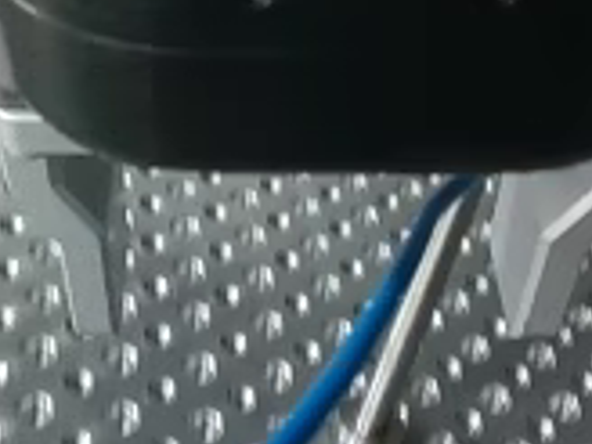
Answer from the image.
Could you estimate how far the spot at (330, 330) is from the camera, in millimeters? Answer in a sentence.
The depth is 301 mm.
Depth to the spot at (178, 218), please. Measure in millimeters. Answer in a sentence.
It's about 325 mm away.
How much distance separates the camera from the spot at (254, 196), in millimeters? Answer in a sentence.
That's 346 mm.
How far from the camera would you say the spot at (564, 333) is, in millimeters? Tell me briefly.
327 mm or so.
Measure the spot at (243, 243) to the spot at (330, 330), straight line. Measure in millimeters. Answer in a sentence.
I'd say 40 mm.
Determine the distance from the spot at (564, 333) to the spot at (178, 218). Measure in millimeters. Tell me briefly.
About 119 mm apart.
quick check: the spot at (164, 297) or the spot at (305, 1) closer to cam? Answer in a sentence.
It's the spot at (305, 1).
